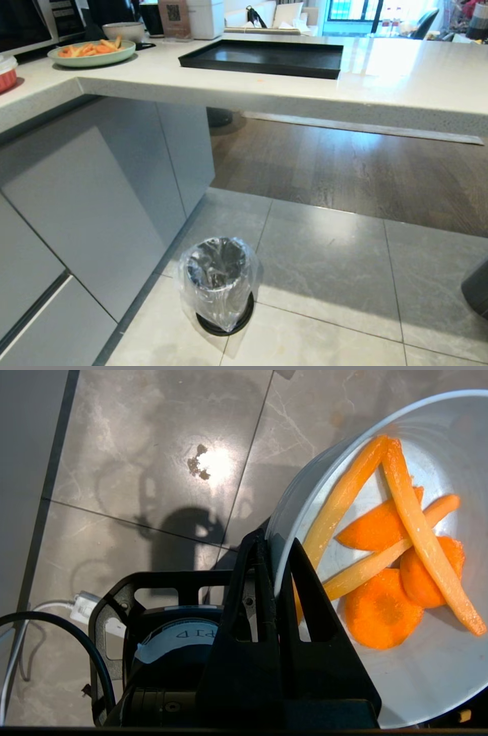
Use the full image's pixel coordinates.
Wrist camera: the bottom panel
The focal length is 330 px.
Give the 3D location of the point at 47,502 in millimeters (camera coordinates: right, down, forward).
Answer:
(-407, -105, 682)

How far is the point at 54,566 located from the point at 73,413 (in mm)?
319

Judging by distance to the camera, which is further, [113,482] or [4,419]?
[113,482]

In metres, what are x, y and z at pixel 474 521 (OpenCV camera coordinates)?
(0.141, -0.019, 0.201)

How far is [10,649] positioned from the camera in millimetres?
625

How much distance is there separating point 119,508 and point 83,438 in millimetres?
156

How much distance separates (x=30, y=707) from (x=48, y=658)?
5.19 inches

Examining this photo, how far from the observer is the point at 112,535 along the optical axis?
2.349 feet

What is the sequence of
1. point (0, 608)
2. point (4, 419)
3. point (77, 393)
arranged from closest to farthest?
point (4, 419)
point (0, 608)
point (77, 393)

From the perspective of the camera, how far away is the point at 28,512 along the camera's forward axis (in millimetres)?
559

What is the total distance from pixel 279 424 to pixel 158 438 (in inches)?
10.50

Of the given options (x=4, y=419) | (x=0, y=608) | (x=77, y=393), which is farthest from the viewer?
(x=77, y=393)

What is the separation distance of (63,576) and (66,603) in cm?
5.8

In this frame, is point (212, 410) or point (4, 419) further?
point (212, 410)

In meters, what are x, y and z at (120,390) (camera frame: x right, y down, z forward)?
(-0.250, -0.331, 0.673)

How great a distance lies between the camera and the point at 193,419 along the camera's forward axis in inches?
27.77

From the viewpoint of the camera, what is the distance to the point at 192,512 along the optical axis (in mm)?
734

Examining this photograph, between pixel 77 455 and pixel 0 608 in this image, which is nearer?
pixel 0 608

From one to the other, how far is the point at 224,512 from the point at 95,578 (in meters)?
0.323

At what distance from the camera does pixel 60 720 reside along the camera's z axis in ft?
2.525

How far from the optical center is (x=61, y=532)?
0.698 metres

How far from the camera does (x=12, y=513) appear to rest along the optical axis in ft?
1.650

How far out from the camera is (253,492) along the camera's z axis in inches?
29.54
